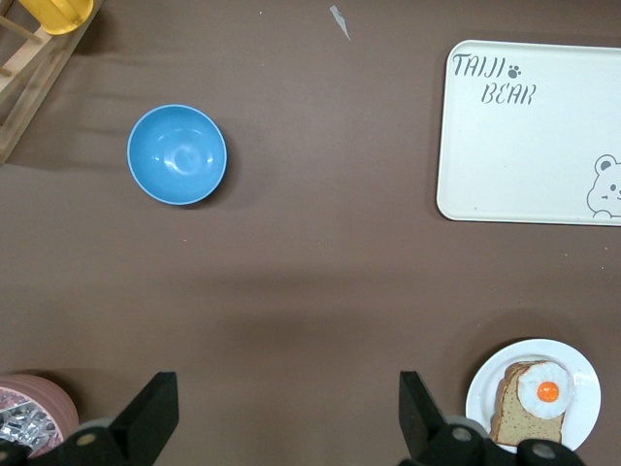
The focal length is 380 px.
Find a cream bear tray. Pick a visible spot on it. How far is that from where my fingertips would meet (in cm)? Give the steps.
Where the fingertips would meet: pixel (290, 379), depth ≈ 16.4 cm
Cream bear tray: pixel (531, 145), depth ≈ 57.5 cm
Forward = object depth - fingertip depth = 57.5 - 16.4 = 41.1 cm
Right of the fingertips ≈ 34.6 cm
Down from the fingertips ≈ -20.4 cm
Distance = √(forward² + right² + down²) = √(41.1² + 34.6² + (-20.4)²) = 57.5 cm
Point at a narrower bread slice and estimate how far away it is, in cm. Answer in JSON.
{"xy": [514, 424], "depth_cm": 60.4}
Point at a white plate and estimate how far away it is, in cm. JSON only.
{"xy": [580, 415], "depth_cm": 61.6}
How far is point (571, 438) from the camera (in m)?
0.621
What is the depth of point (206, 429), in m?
0.619
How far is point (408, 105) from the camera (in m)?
0.564
